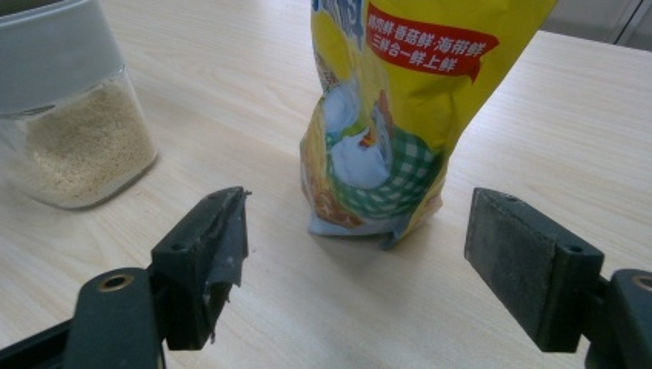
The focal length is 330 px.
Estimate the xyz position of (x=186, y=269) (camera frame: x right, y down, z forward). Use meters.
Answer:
(-0.027, 0.016, 0.064)

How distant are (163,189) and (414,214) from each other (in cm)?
16.0

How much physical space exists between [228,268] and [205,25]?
428mm

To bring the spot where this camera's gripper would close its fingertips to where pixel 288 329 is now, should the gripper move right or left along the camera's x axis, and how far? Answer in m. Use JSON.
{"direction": "left", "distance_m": 0.025}

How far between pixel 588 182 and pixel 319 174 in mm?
193

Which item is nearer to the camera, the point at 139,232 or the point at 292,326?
the point at 292,326

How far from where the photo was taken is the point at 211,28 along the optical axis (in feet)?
1.36

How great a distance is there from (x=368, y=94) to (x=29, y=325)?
184 mm

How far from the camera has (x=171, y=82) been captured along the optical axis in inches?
12.57

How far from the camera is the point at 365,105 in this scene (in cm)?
11.7

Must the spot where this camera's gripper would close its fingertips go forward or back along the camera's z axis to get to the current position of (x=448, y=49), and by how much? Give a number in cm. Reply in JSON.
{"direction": "back", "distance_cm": 2.8}

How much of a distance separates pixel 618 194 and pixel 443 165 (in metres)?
0.18

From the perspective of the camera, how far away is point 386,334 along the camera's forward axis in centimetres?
14.9

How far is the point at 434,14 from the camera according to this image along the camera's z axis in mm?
81

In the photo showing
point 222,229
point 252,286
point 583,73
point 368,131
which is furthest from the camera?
point 583,73

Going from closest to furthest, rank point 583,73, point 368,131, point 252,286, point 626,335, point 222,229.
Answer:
point 626,335, point 222,229, point 368,131, point 252,286, point 583,73

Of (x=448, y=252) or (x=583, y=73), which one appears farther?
(x=583, y=73)

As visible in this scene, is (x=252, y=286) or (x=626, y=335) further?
(x=252, y=286)

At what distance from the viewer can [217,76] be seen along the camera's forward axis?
1.074 ft

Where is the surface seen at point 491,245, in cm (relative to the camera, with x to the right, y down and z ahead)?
(4.5, 1.6, 8.9)

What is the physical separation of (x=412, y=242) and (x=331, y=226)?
49 mm

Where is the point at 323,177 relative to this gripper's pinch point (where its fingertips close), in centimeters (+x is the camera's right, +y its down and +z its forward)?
(-0.9, -1.2, 4.4)

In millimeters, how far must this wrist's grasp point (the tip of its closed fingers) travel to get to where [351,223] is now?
50

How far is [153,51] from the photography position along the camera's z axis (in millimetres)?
369

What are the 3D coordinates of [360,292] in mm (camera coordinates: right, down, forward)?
(18, 53, 163)

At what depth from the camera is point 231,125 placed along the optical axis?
26.8 centimetres

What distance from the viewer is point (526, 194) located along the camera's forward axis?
216mm
